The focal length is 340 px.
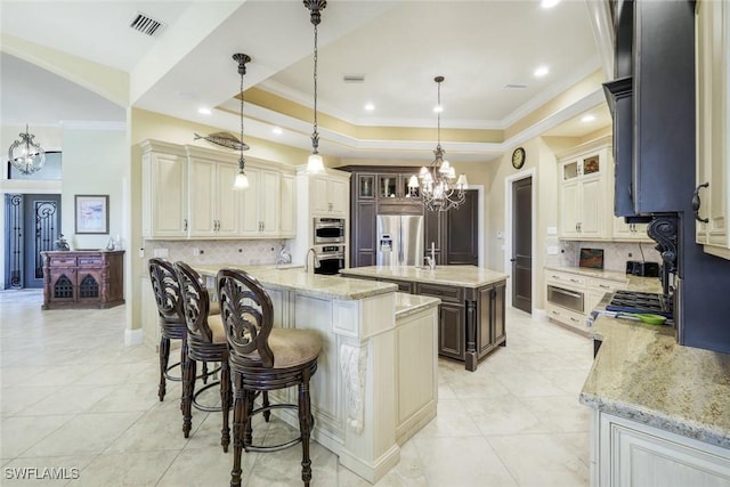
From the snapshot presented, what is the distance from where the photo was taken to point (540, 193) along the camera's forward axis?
5129 mm

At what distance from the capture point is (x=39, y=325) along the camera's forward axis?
4961 millimetres

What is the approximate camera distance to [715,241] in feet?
3.22

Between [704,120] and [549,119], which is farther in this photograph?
[549,119]

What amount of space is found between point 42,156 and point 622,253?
926 centimetres

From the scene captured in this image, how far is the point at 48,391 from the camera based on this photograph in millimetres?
2879

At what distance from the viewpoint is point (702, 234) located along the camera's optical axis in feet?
3.62

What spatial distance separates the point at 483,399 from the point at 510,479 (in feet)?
3.02

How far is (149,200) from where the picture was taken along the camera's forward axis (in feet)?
12.9

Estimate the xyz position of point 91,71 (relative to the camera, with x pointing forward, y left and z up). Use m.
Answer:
(3.72, 2.99, 1.89)

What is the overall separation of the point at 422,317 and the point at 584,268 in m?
3.68

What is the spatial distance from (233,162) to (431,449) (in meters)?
4.08

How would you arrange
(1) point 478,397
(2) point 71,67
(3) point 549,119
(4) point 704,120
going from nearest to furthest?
(4) point 704,120, (1) point 478,397, (2) point 71,67, (3) point 549,119

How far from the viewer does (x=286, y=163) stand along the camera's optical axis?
5625mm

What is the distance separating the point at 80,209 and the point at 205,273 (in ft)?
17.3

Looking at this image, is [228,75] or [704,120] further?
[228,75]

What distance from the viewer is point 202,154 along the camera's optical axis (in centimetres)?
426

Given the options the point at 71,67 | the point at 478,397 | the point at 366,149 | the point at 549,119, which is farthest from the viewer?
the point at 366,149

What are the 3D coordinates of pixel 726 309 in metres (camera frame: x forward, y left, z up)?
(1.29, -1.37, -0.25)

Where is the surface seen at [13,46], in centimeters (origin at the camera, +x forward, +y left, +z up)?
(326, 338, 189)

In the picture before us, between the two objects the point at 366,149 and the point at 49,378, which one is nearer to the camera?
the point at 49,378

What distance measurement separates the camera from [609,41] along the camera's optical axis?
2.55 meters

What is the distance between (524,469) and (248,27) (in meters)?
3.39
